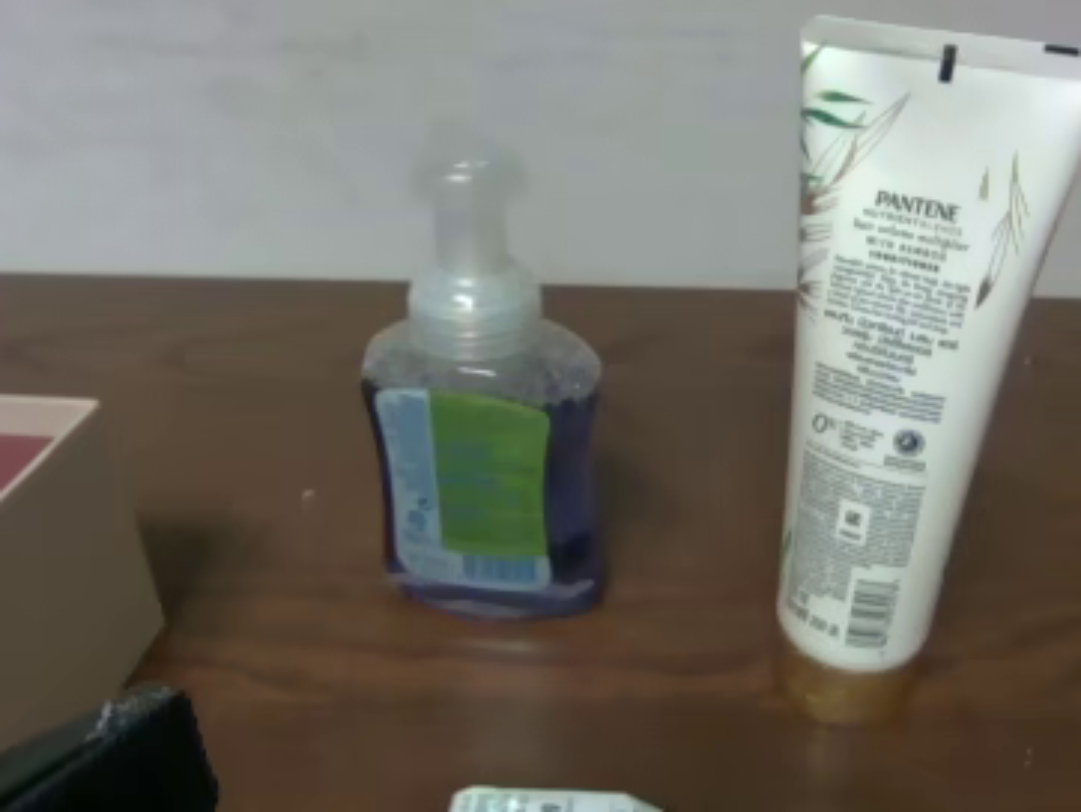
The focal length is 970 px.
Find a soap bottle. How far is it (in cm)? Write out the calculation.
Pixel: (479, 374)
Edge pixels: (362, 388), (595, 385)
Size in the image = √((595 - 362)² + (388 - 385)²) = 233 px
True size ≈ 7.5 cm
Distance from the camera = focal length × true size / size in the image = 970 × 7.5 / 233 = 31.2 cm
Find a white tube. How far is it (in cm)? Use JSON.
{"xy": [945, 111], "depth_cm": 22.7}
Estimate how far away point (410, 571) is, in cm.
34.9
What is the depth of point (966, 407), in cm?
25.7
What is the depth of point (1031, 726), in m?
0.32
